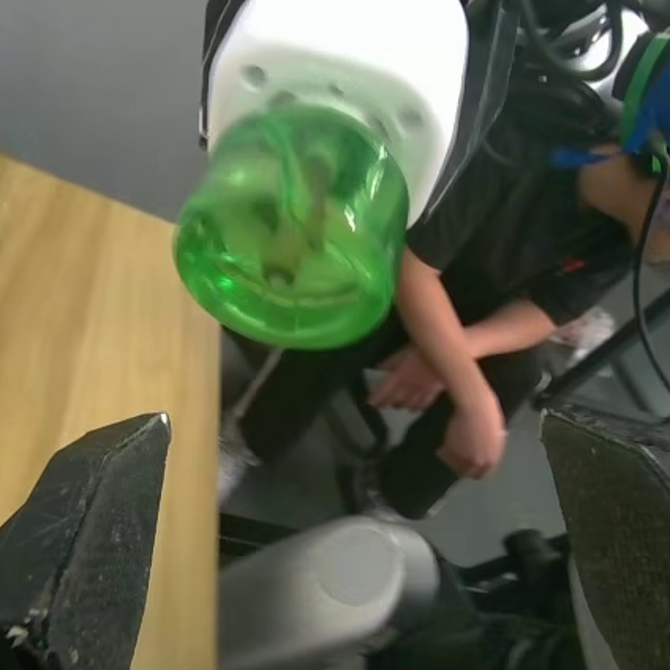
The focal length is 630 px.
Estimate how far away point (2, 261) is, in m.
0.456
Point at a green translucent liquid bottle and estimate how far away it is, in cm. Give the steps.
Pixel: (255, 259)
Opposite edges: (269, 343), (316, 106)
Size in pixels = sqrt((316 - 269)^2 + (343 - 106)^2) = 242 px
Real size: about 4.7 cm
Distance from the camera = focal length * real size / size in pixels = 630 * 4.7 / 242 = 12.2 cm
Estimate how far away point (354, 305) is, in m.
0.121
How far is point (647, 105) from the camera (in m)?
0.303
